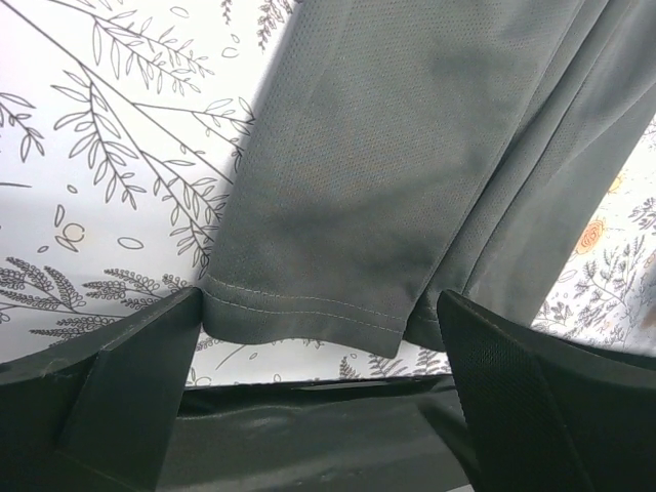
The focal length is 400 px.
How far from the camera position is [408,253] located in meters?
0.19

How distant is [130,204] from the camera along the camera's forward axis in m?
0.13

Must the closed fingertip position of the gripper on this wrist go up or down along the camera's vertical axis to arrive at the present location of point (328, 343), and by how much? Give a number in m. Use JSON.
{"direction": "down", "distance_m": 0.028}

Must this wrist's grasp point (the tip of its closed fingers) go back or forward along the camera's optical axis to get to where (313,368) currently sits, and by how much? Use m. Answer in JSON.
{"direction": "forward", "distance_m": 0.051}

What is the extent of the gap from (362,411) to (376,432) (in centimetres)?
2.7

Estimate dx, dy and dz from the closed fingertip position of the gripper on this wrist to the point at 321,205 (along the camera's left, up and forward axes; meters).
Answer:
(-0.002, 0.035, 0.008)

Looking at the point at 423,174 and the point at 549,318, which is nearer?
the point at 423,174

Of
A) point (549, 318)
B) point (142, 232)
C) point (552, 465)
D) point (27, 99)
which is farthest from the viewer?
point (549, 318)

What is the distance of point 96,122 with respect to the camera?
112 mm

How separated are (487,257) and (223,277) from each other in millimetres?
148

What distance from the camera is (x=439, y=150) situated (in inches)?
6.89

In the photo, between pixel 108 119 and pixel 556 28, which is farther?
pixel 556 28

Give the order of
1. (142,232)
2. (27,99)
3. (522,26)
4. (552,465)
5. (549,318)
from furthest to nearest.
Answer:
(549,318), (522,26), (142,232), (27,99), (552,465)

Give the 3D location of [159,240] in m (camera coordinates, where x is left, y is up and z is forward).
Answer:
(0.054, 0.003, 0.136)

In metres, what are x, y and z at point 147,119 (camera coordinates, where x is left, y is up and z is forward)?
(0.051, 0.038, 0.118)

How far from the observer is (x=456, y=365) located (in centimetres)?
12.8

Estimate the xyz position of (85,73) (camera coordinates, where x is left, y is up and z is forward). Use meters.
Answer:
(0.063, 0.047, 0.106)

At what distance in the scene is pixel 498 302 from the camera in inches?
9.79

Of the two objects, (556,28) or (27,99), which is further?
(556,28)

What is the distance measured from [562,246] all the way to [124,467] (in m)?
0.27

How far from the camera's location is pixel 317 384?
0.695 ft

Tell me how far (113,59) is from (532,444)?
0.14 metres

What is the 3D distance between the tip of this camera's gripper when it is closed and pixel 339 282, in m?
0.03

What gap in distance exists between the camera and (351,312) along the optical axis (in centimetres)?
19.0

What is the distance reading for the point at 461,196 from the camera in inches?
7.66

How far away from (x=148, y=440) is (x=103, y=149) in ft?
0.27

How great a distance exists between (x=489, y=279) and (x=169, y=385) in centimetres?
18.6
